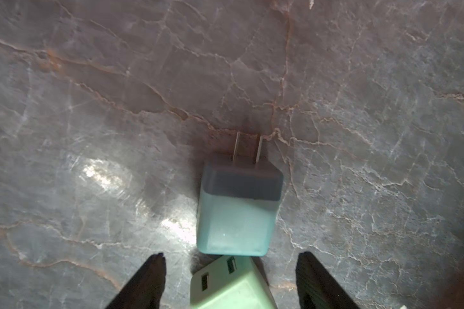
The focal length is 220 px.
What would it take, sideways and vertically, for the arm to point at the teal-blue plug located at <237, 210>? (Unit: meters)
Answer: Right: 0.003 metres, up: 0.009 metres.
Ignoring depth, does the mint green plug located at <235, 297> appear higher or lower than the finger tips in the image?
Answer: Lower.
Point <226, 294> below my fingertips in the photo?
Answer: Yes.
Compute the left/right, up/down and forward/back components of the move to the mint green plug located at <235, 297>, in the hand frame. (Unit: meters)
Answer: Right: 0.003 metres, down: 0.038 metres, forward: 0.007 metres.
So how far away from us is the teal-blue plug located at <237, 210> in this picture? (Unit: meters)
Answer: 0.109 metres.
